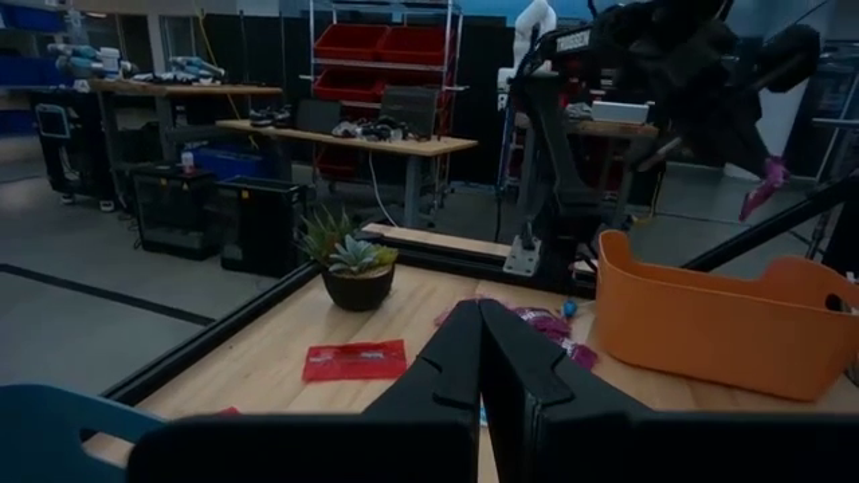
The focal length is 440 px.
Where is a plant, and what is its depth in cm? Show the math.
Location: (329, 230)
Edges: (307, 253), (333, 216)
Size in the image = sqrt((333 - 307)**2 + (253 - 216)**2) = 45 px
True size ~ 6.2 cm
Distance = focal length * true size / size in the image = 440 * 6.2 / 45 = 60.6 cm
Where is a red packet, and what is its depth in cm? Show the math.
Location: (353, 361)
Edges: (305, 366), (404, 358)
Size in the image = sqrt((404 - 305)**2 + (366 - 358)**2) = 99 px
True size ~ 10.9 cm
Distance = focal length * true size / size in the image = 440 * 10.9 / 99 = 48.4 cm
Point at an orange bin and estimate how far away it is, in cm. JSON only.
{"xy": [746, 334], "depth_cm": 45.4}
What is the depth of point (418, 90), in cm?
335.3
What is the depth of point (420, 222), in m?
3.371
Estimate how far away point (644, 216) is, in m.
3.762
